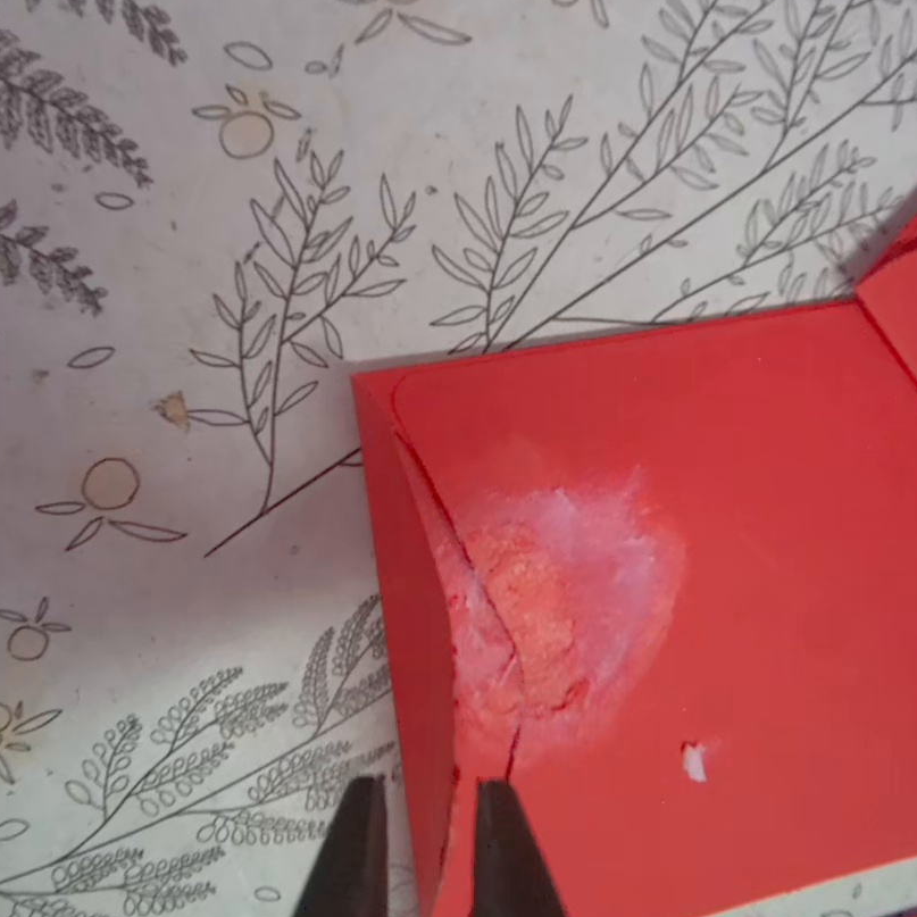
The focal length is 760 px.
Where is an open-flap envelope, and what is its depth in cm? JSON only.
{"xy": [656, 507], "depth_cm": 13.7}
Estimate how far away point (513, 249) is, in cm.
12.6
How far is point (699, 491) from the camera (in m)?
0.138
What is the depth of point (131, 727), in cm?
12.5
